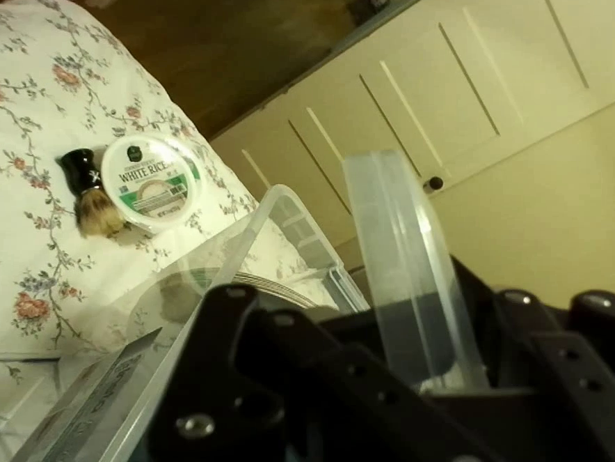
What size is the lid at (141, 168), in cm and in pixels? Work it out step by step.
True size ≈ 13.2 cm
Opposite edges: (119, 139), (181, 222)
Apparent size = √((181 - 119)² + (222 - 139)²) = 104 px
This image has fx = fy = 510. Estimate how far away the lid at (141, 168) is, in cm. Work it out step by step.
Distance from the camera = focal length × true size / apparent size = 510 × 13.2 / 104 = 64.7 cm
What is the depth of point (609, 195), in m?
2.011
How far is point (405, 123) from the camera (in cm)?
204.7
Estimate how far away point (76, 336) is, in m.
0.537
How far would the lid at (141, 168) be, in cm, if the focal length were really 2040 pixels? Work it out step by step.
Distance from the camera = focal length × true size / apparent size = 2040 × 13.2 / 104 = 258.9 cm
